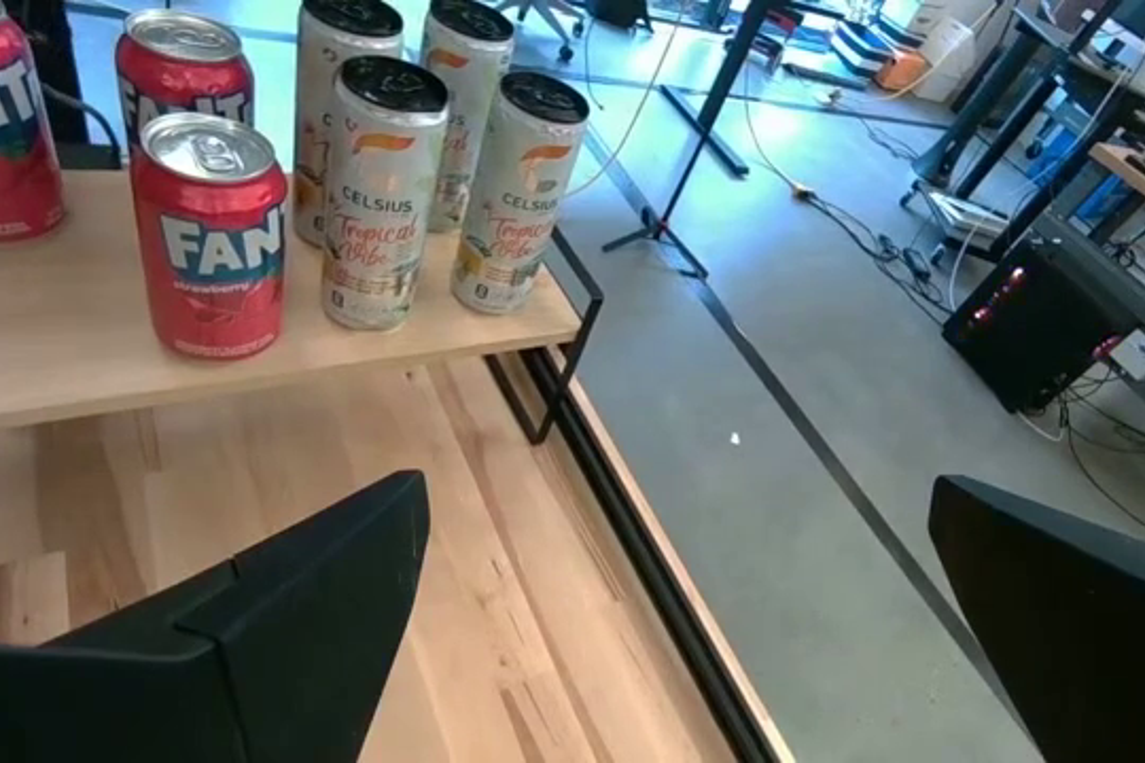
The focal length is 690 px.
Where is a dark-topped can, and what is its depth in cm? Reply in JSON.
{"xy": [537, 123], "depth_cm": 38.8}
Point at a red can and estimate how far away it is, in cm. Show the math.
Location: (183, 71)
Opposite edges: (119, 81), (244, 59)
Size in the image = √((244 − 119)² + (81 − 59)²) = 127 px
Physical size ≈ 6.4 cm
Depth = focal length × physical size ÷ size in the image = 690 × 6.4 ÷ 127 = 34.8 cm
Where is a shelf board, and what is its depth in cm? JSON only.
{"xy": [56, 357], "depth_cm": 35.1}
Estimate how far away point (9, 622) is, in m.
0.390
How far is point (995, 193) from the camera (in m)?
3.960
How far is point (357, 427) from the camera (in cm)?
56.2
